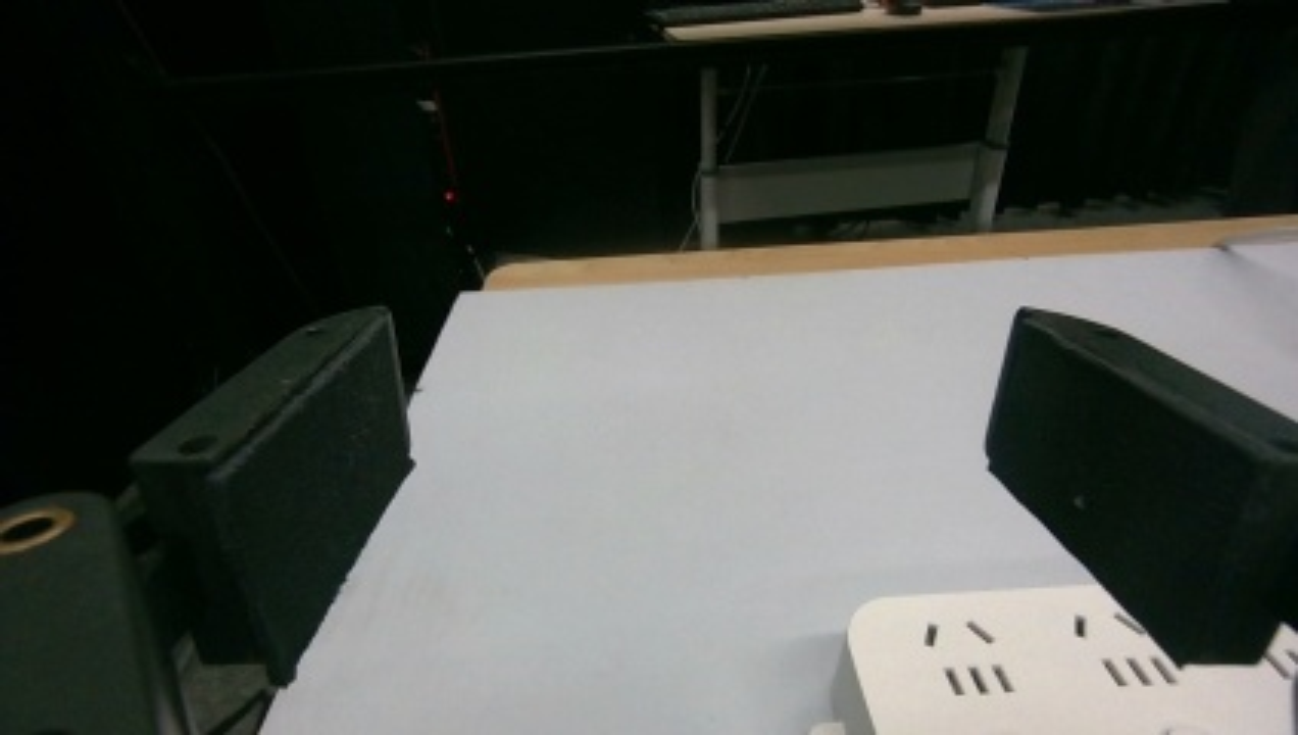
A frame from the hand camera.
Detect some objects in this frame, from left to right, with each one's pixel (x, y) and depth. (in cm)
1. background desk: [662, 506]; 28.3 cm
2. background desk: [971, 169]; 184.2 cm
3. white power strip: [1020, 659]; 17.7 cm

